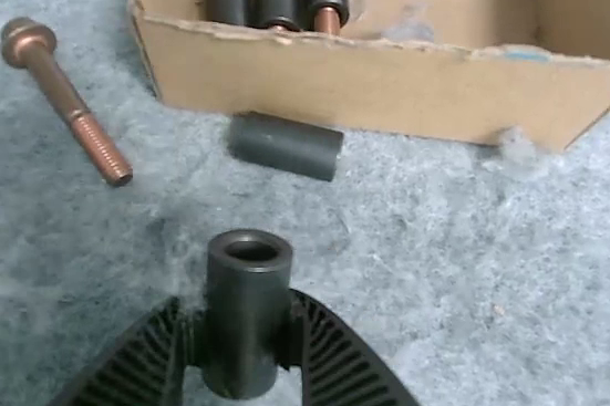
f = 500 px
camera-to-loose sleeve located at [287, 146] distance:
7 inches.
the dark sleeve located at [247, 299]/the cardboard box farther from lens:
The cardboard box.
